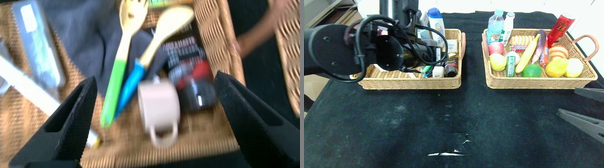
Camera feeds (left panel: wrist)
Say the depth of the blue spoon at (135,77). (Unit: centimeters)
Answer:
19.3
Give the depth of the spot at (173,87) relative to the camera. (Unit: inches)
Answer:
7.1
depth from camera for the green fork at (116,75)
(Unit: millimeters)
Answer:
190
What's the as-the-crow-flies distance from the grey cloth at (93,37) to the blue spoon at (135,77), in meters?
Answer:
0.066
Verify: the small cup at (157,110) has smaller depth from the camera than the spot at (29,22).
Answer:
yes
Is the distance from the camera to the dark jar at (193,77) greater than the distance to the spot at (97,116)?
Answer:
no
